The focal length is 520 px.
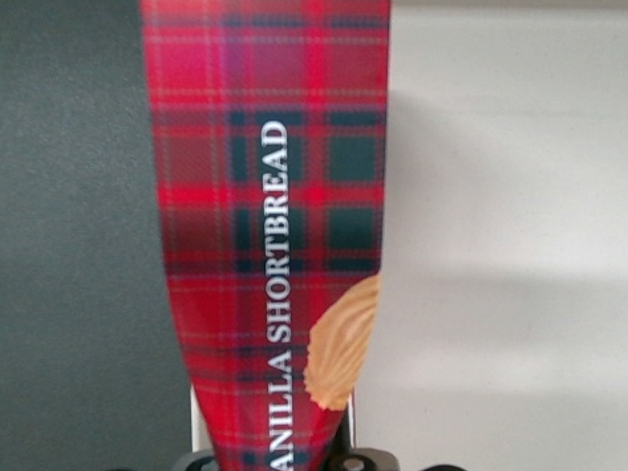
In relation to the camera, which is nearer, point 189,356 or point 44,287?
point 189,356

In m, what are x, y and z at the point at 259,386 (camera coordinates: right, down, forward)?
(-0.010, 0.027, 0.092)

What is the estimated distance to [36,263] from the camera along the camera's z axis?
0.22 meters

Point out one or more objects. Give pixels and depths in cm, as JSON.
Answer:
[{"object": "box", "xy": [263, 197], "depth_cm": 8.6}]

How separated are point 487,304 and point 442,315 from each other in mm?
21

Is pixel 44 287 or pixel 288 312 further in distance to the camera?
pixel 44 287

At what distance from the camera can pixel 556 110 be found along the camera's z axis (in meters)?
0.22

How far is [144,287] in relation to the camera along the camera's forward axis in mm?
225

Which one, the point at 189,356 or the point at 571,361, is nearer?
the point at 189,356

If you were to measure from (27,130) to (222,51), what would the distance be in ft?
0.57

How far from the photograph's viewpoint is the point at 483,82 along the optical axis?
219 mm

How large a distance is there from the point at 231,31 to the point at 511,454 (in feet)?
0.74

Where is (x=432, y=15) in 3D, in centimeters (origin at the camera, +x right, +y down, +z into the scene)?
(5.0, -9.2, 21.7)

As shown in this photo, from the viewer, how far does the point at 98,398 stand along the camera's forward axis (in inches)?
8.95

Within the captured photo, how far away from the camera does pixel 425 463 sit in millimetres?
230

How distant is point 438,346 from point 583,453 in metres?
0.09

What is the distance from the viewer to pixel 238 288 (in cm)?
8.8

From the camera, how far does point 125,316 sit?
0.739 ft
